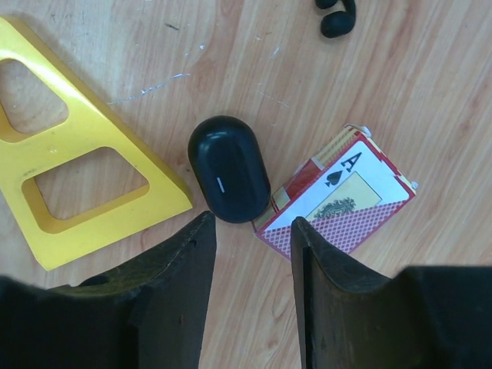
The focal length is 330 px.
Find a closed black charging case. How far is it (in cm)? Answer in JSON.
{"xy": [228, 169], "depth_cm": 18.1}
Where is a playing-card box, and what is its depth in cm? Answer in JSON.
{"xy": [338, 196], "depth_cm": 20.6}
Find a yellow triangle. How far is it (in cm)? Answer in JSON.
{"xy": [58, 169], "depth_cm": 18.6}
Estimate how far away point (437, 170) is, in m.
0.24
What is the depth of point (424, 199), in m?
0.25
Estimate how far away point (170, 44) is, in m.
0.17
